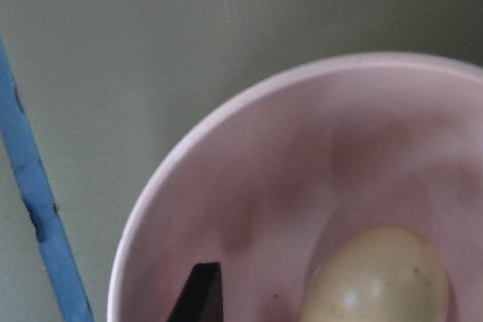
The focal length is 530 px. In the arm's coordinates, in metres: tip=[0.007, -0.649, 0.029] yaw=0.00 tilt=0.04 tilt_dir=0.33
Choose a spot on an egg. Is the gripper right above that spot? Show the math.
Egg: pixel (376, 296)
Going straight down, the gripper lands at: (354, 281)
Error right in the picture: about 0.006 m
Error up in the picture: about 0.001 m
Picture right, in the arm's axes = (cos(yaw), sin(yaw)) = (cos(0.00), sin(0.00)) = (1.000, 0.000)
Picture up, in the arm's axes = (-sin(yaw), cos(yaw)) = (0.000, 1.000)
Move = error right * picture right + error up * picture up = 0.006 * (1.000, 0.000) + 0.001 * (0.000, 1.000) = (0.006, 0.001) m
Goal = tip + move = (0.007, -0.649) + (0.006, 0.001) = (0.013, -0.648) m
Length of the move = sqrt(0.006^2 + 0.001^2) = 0.006 m
Lined up (within 0.02 m)? 0.006 < 0.02, so yes
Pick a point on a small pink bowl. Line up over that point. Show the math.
Small pink bowl: pixel (232, 158)
Going straight down, the gripper lands at: (354, 281)
Error right in the picture: about -0.035 m
Error up in the picture: about 0.041 m
Picture right, in the arm's axes = (cos(yaw), sin(yaw)) = (cos(0.00), sin(0.00)) = (1.000, 0.000)
Picture up, in the arm's axes = (-sin(yaw), cos(yaw)) = (0.000, 1.000)
Move = error right * picture right + error up * picture up = -0.035 * (1.000, 0.000) + 0.041 * (0.000, 1.000) = (-0.035, 0.041) m
Goal = tip + move = (0.007, -0.649) + (-0.035, 0.041) = (-0.028, -0.608) m
Length of the move = sqrt((-0.035)^2 + 0.041^2) = 0.054 m
Lined up to begin with (within 0.02 m)? 0.054 >= 0.02, so no
